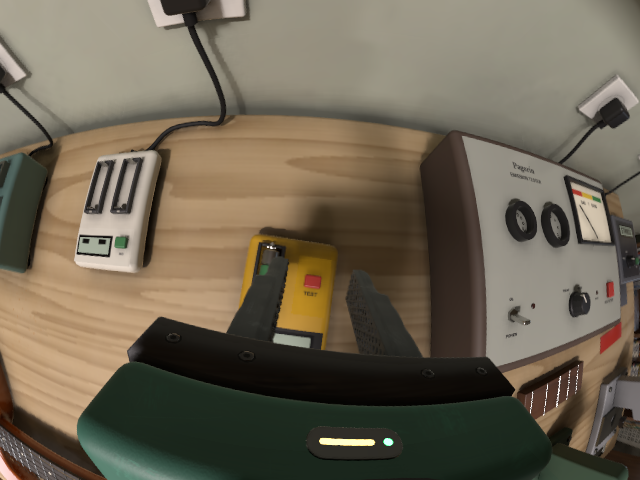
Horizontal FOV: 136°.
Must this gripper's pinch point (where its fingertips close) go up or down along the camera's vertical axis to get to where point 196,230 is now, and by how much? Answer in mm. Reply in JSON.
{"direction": "up", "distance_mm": 37}

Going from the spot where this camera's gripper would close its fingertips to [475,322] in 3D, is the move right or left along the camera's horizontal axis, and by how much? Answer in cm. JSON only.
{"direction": "right", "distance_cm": 12.0}

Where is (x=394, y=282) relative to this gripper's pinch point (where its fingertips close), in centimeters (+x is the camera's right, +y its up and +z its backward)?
(7.6, -1.5, -7.5)

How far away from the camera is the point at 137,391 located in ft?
0.13

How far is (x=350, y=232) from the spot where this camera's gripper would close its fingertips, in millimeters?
94

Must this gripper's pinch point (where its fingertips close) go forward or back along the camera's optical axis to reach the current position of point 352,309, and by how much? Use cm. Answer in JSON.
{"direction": "back", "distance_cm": 2.5}

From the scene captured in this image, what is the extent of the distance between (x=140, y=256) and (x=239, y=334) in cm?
19.6

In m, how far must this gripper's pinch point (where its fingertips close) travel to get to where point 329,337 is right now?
0.09

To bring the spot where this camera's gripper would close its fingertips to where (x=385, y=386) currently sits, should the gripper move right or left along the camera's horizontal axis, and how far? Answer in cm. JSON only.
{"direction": "right", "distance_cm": 1.8}

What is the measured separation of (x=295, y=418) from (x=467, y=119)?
1.233 feet

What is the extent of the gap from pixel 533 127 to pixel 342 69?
11.38 inches

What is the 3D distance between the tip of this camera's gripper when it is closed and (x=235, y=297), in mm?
99

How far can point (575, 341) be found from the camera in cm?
17.8

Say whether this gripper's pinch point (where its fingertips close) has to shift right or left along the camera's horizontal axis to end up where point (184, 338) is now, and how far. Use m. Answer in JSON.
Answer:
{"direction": "left", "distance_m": 0.035}

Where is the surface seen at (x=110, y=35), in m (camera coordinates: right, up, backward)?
(-0.204, 0.199, -0.149)

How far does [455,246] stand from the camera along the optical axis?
8.24 inches

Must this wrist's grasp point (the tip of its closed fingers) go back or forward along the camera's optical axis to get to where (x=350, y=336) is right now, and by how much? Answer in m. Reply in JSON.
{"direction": "forward", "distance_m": 0.058}

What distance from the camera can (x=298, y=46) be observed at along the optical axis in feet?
0.68

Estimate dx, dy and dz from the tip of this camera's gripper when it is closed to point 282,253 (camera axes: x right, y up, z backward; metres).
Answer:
(-0.030, 0.016, -0.037)

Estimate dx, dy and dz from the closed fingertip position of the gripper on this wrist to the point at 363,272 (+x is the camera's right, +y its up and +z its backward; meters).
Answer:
(0.030, 0.006, 0.007)
